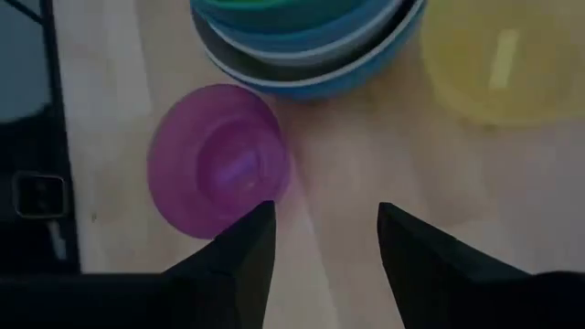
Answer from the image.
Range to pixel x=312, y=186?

24.8cm.

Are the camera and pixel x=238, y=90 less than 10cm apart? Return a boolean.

False

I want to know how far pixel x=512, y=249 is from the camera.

20.2cm.

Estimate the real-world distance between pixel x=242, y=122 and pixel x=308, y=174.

7.8cm.

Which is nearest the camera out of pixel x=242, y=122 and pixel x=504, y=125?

Pixel x=504, y=125.

